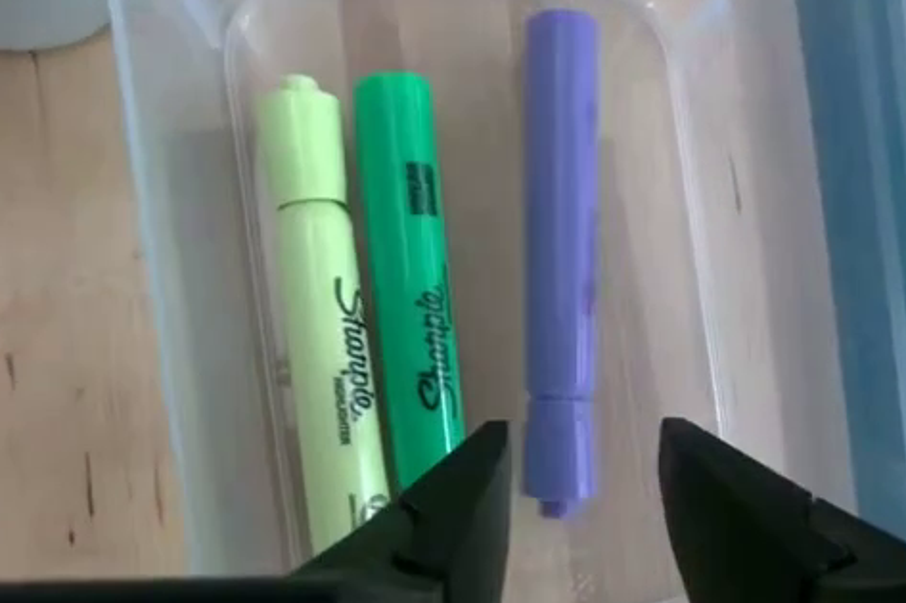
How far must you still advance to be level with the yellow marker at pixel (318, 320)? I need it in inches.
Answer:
Still 1 in.
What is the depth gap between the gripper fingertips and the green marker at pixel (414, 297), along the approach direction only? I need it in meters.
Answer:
0.03 m forward.
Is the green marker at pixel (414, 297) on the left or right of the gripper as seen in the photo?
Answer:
Left.
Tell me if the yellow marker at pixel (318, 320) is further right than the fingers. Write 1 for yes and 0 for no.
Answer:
0
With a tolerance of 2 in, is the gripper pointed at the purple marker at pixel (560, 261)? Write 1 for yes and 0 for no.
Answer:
1
